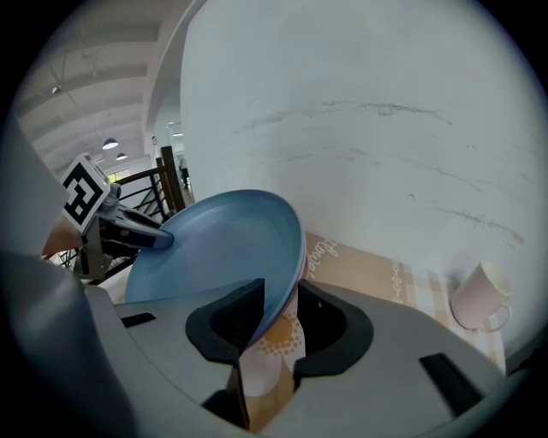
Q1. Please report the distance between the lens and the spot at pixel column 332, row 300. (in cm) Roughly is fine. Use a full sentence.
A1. The distance from the camera to the spot at pixel column 332, row 300 is 7 centimetres.

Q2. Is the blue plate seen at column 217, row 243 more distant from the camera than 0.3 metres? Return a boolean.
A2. False

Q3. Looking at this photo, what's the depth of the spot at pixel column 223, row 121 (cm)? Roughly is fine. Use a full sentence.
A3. The spot at pixel column 223, row 121 has a depth from the camera of 37 centimetres.

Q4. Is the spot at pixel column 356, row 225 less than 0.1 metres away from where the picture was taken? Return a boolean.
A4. False

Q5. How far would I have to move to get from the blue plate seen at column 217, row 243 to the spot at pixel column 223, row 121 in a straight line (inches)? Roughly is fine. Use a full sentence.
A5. In the real scene, the blue plate seen at column 217, row 243 and the spot at pixel column 223, row 121 are separated by 17 inches, point to point.

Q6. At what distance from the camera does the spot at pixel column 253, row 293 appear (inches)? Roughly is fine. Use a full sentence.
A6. The spot at pixel column 253, row 293 has a depth from the camera of 3 inches.

